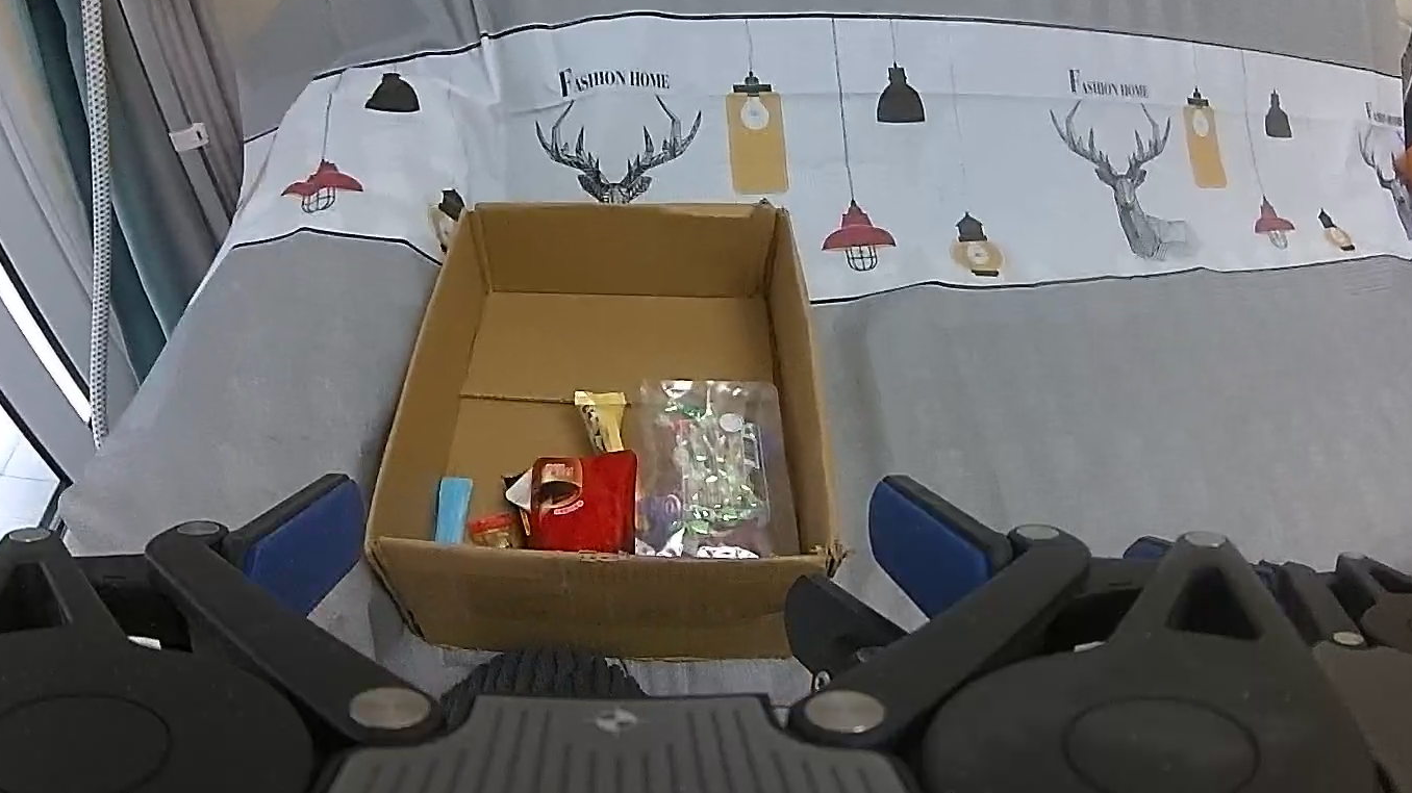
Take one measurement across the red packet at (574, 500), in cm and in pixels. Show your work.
Physical size ≈ 7.7 cm
Edges: (529, 499), (635, 502)
Size in pixels = sqrt((635 - 529)^2 + (502 - 499)^2) = 106 px
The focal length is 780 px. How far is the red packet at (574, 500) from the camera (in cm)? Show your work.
Distance = focal length * physical size / size in pixels = 780 * 7.7 / 106 = 56.7 cm
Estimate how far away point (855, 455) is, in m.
0.618
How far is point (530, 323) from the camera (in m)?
0.710
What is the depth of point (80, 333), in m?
1.060
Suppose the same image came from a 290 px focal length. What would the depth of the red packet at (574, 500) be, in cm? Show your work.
Distance = focal length * physical size / size in pixels = 290 * 7.7 / 106 = 21.1 cm
